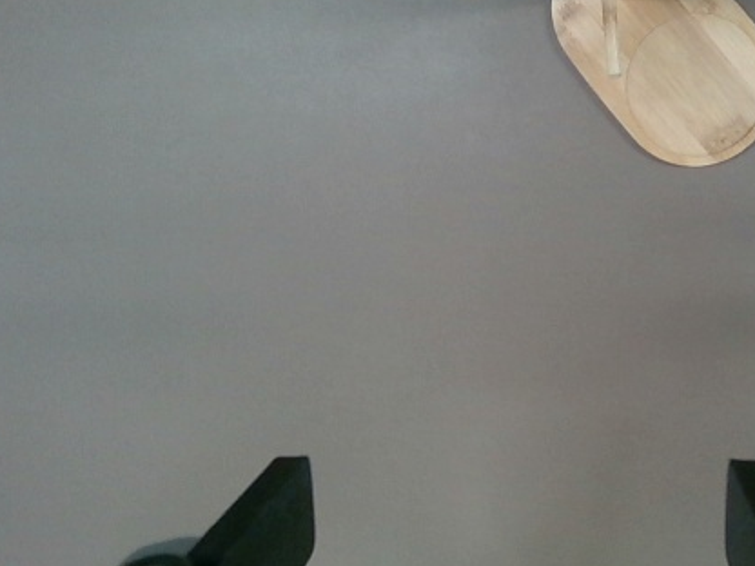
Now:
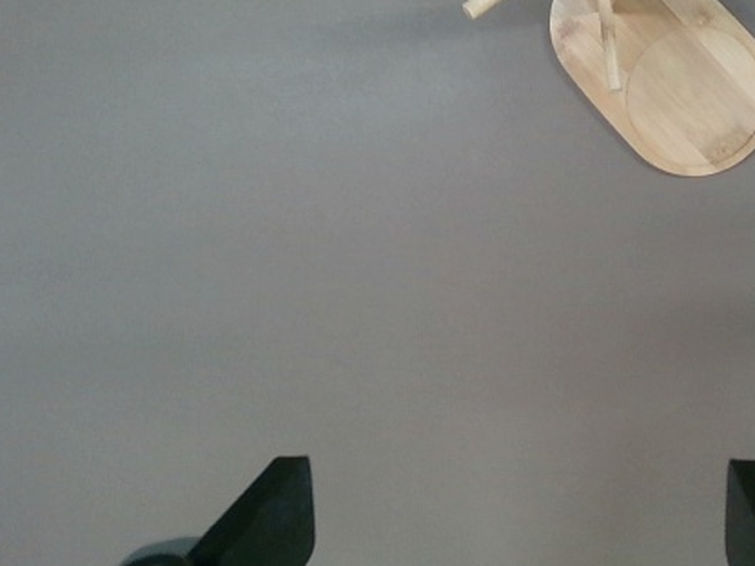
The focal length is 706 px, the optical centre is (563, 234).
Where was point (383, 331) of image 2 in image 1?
[371, 310]
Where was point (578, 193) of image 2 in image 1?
[573, 178]
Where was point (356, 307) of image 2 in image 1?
[345, 285]
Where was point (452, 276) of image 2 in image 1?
[443, 258]
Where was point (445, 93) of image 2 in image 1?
[442, 71]
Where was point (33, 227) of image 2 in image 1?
[19, 191]
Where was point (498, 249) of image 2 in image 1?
[490, 232]
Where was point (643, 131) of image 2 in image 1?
[642, 118]
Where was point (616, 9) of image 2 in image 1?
out of view
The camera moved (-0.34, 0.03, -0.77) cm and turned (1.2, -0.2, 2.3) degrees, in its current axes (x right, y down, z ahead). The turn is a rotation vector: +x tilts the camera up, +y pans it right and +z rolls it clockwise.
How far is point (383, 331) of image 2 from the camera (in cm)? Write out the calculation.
In image 1: (371, 310)
Lens distortion: small
With the camera's turn undone = (371, 310) rotated by (-1.2, 0.2, -2.3) degrees = (377, 333)
Shift in x = 377 − 383 = -6 px, too small to triangulate
Depth by eye ≈ 65.6 cm
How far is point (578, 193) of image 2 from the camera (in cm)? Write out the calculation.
In image 1: (573, 178)
Lens distortion: small
With the camera's turn undone = (573, 178) rotated by (-1.2, 0.2, -2.3) degrees = (573, 192)
Shift in x = 573 − 578 = -5 px, too small to triangulate
Depth by eye ≈ 63.1 cm
